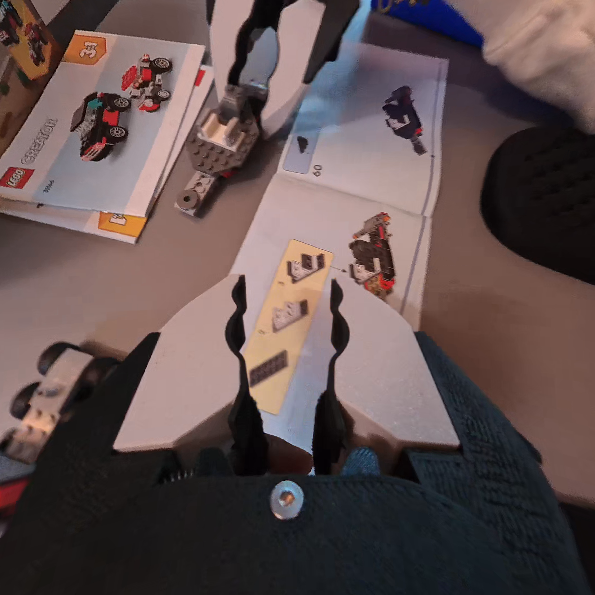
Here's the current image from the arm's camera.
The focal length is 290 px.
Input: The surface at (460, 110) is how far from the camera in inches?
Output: About 10.7 in from the camera.
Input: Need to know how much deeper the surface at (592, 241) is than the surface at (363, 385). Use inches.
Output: by 5.1 in
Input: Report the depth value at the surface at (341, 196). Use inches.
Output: Around 9.0 in.
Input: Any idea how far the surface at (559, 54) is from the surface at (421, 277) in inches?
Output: It comes to 6.7 in.
